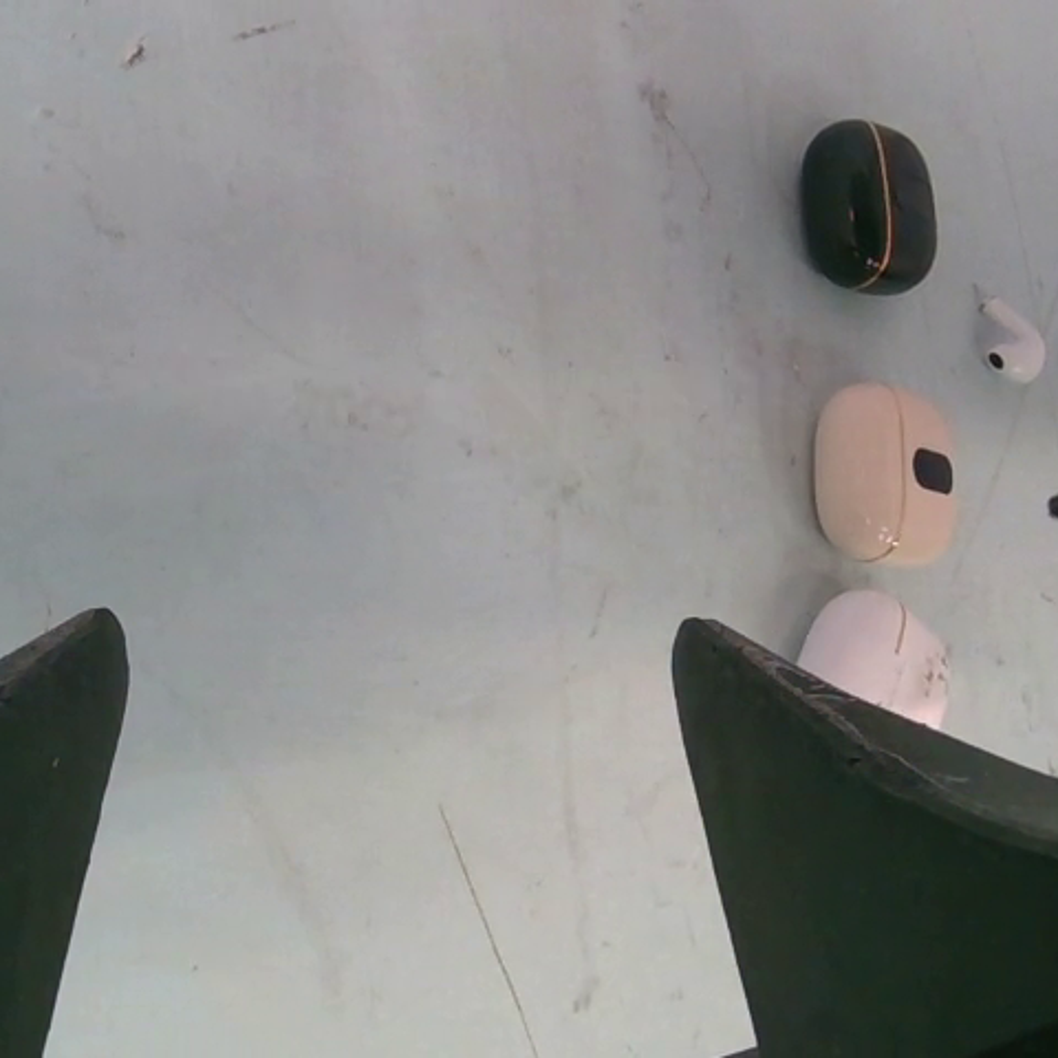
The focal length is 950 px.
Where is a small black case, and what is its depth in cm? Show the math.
Pixel: (871, 232)
Edge pixels: (868, 122), (868, 292)
Size in the image = 292 - 122 = 170 px
True size ~ 5.2 cm
Depth = focal length * true size / size in the image = 950 * 5.2 / 170 = 29.1 cm
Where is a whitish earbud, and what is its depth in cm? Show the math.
Pixel: (1015, 353)
Edge pixels: (982, 318), (1036, 373)
Size in the image = sqrt((1036 - 982)**2 + (373 - 318)**2) = 77 px
True size ~ 2.7 cm
Depth = focal length * true size / size in the image = 950 * 2.7 / 77 = 33.3 cm
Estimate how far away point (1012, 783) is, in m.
0.087
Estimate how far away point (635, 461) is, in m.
0.258
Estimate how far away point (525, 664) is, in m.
0.234
